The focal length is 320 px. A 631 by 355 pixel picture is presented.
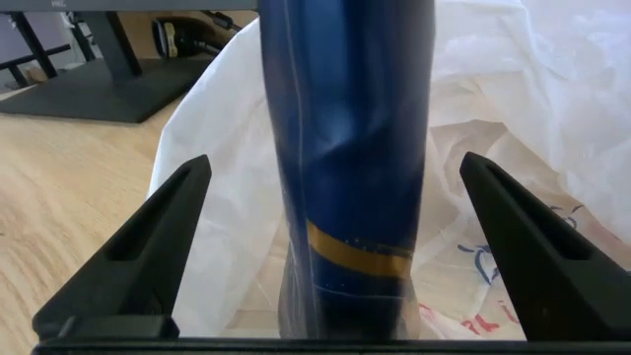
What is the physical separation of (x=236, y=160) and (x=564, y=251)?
12.2cm

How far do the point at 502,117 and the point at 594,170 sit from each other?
0.170 ft

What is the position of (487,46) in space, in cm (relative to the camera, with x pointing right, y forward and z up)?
(8.7, 16.1, 6.6)

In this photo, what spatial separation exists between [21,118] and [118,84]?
0.120 meters

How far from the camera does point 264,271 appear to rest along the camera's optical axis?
170 mm

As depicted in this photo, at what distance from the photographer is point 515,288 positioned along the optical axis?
0.294 ft

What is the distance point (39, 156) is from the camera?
0.325m

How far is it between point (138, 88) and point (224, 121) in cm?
35.7

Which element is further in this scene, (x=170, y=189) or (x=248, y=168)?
(x=248, y=168)

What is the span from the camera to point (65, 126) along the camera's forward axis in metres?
0.374

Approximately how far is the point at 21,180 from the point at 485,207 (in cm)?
37.3

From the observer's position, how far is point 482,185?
10.6cm

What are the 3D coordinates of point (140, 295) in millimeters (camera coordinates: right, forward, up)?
(-38, 70, -26)

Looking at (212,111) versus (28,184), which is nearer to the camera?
(212,111)

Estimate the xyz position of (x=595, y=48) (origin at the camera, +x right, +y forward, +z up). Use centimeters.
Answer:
(12.3, 14.1, 5.7)

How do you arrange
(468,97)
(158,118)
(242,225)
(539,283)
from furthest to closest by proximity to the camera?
1. (158,118)
2. (468,97)
3. (242,225)
4. (539,283)

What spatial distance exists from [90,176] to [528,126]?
13.40 inches

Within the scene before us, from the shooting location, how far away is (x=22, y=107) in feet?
1.358

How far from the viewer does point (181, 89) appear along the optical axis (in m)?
0.418

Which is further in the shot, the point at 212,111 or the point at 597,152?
the point at 597,152

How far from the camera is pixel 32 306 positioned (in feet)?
0.614

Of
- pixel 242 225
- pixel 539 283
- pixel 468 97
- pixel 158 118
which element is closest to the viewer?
pixel 539 283

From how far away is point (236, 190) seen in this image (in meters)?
0.151
